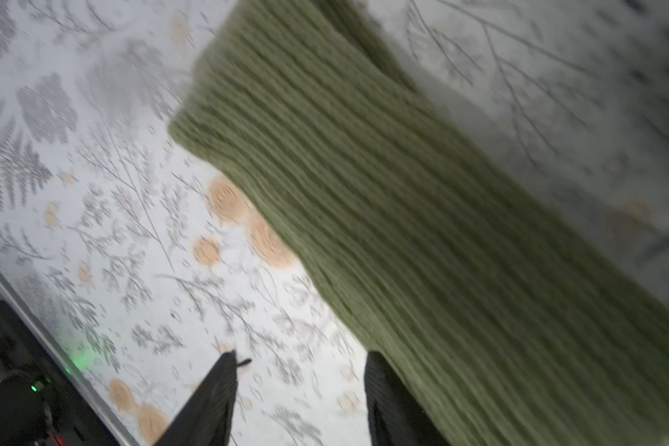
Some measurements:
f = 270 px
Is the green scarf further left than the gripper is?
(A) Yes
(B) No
B
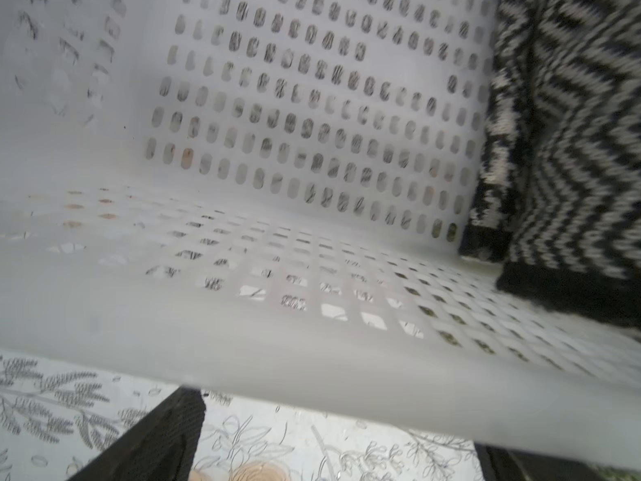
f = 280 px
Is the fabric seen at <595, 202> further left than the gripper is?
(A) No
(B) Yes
A
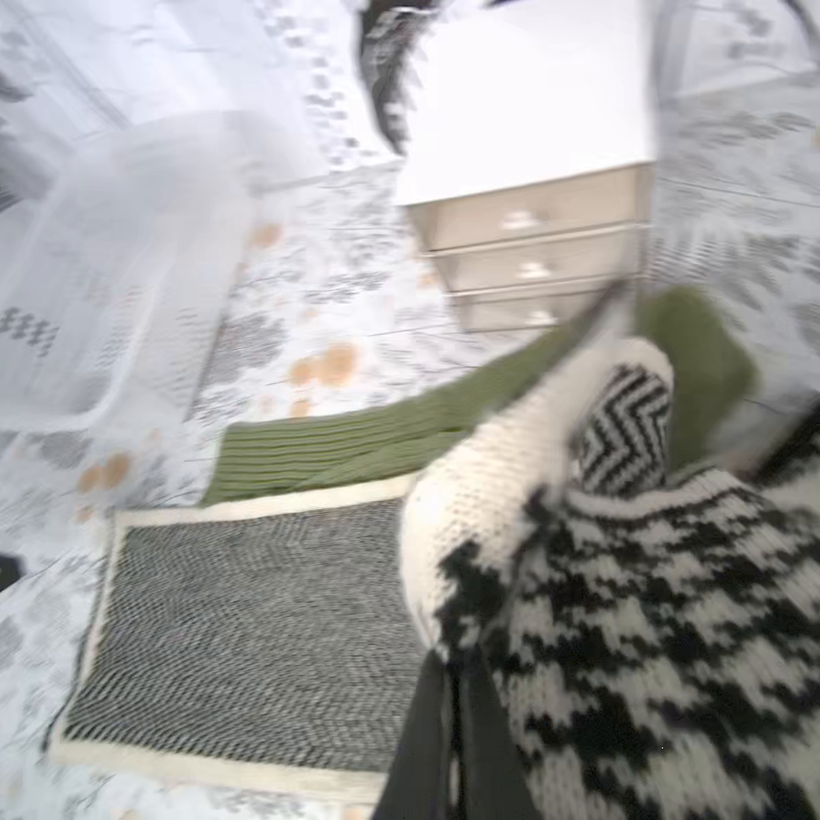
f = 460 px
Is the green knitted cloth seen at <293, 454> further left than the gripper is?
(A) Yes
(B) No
A
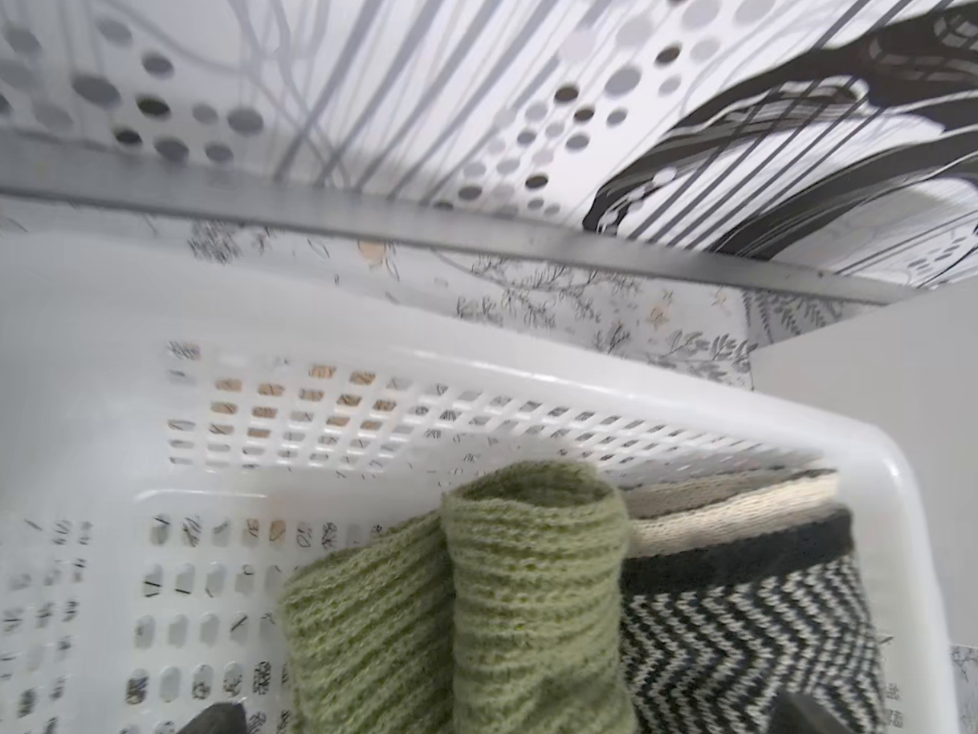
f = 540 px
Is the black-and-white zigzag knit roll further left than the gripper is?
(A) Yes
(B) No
B
